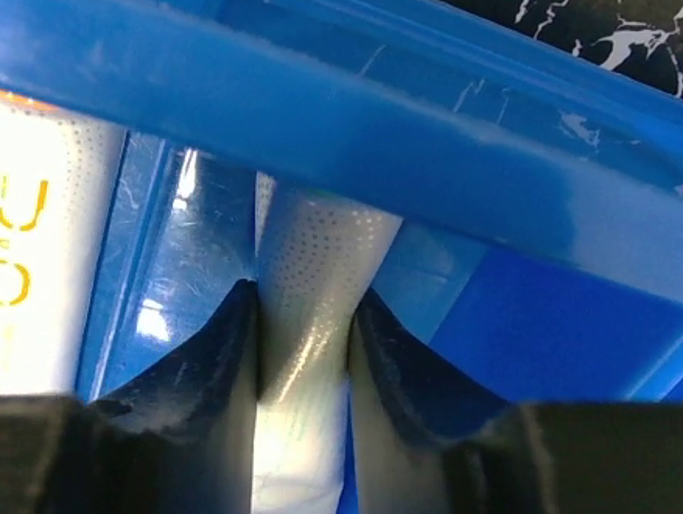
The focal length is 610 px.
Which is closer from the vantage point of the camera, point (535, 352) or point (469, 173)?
point (469, 173)

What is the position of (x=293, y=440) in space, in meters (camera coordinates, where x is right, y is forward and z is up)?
(-0.012, 0.150, -0.044)

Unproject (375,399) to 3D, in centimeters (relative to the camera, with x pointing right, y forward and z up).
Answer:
(0.5, 8.8, -2.0)

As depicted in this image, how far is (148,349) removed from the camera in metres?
0.165

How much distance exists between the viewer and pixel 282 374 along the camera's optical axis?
136 mm

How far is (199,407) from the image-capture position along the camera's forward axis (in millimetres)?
75

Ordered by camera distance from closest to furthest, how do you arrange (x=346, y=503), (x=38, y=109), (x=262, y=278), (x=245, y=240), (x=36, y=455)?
(x=36, y=455) < (x=38, y=109) < (x=262, y=278) < (x=245, y=240) < (x=346, y=503)

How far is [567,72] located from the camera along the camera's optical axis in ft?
0.403

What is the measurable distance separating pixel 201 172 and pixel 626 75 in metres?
0.098

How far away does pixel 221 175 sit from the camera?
0.137m

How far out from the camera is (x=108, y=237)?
0.142 metres

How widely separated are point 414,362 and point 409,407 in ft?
0.062

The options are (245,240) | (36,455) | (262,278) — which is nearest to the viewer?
(36,455)

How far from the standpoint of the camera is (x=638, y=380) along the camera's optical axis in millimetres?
107

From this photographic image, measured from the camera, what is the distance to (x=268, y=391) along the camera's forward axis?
0.140 meters

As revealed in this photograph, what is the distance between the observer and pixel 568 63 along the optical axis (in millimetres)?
124

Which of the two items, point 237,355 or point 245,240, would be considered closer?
point 237,355

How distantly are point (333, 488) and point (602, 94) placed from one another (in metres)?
0.120

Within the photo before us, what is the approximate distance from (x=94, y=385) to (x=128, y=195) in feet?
0.217

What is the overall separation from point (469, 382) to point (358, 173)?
48 mm

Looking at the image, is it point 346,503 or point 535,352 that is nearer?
point 535,352

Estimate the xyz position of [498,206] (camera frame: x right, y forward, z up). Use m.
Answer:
(0.014, 0.053, 0.004)

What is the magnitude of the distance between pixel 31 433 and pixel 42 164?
7.9cm
